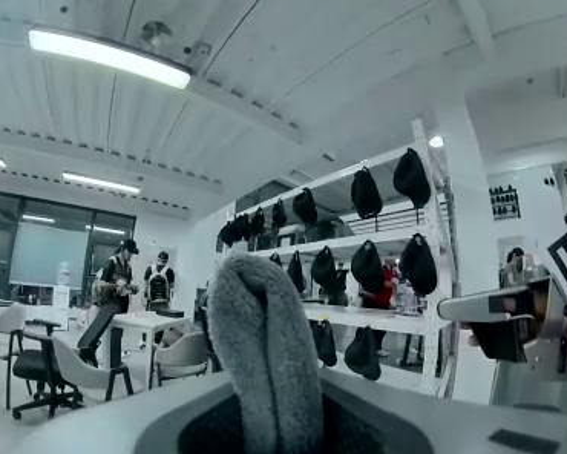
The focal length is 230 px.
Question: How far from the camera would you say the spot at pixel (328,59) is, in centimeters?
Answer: Roughly 166.6 cm

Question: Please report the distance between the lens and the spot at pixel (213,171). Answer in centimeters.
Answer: Roughly 353.6 cm

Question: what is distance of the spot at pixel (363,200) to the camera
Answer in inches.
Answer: Roughly 45.8 in

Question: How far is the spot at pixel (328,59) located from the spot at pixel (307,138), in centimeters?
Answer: Roughly 96.1 cm

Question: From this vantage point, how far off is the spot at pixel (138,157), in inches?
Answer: Roughly 119.1 in

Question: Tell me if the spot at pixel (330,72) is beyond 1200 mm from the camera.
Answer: Yes

